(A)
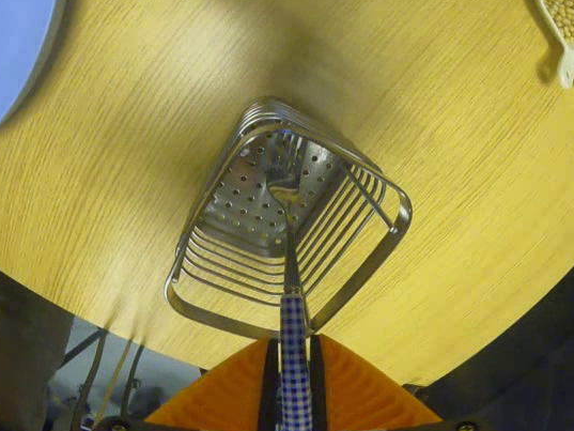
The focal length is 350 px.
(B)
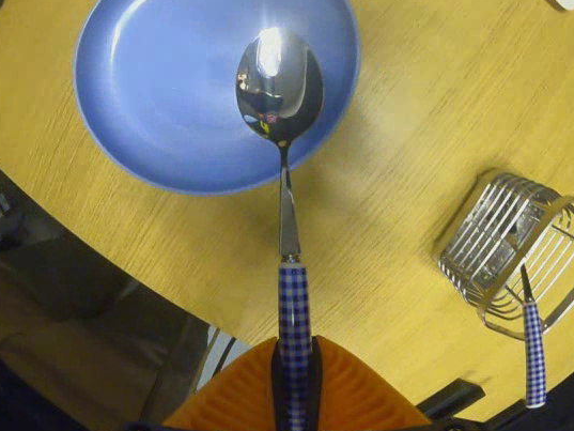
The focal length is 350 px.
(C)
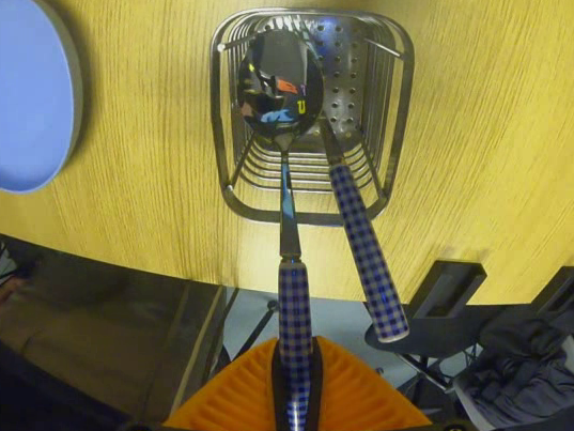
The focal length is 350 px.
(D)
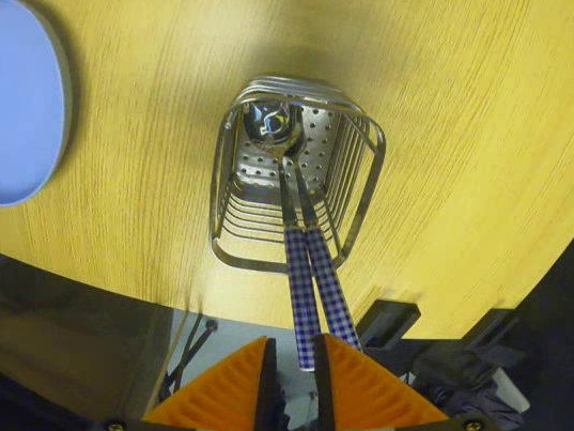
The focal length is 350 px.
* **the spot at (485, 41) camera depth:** 0.212m
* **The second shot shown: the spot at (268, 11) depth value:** 0.206m
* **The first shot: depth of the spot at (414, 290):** 0.304m
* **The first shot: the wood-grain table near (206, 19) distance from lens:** 0.175m
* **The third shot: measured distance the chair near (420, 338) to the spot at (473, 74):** 0.878m
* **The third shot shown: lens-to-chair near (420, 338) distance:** 0.877m
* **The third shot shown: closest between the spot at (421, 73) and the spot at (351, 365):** the spot at (351, 365)
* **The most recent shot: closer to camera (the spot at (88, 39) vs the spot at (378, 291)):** the spot at (88, 39)
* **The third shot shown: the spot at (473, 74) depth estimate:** 0.204m
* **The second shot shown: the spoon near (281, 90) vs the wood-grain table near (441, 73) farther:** the wood-grain table
